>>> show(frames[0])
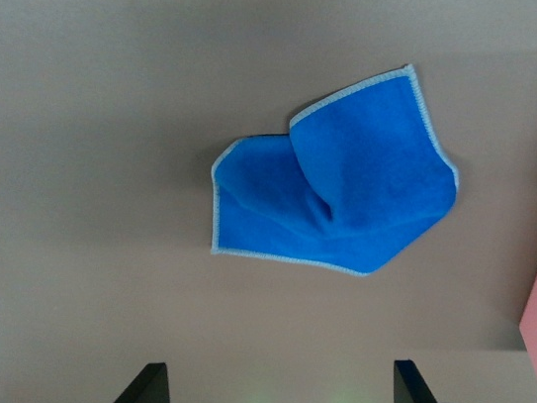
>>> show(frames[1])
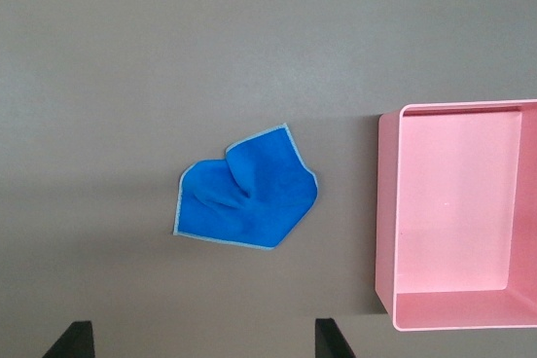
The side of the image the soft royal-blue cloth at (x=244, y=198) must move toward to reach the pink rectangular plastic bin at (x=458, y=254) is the right.
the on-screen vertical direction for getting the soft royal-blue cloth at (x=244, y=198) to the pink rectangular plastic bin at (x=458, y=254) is down
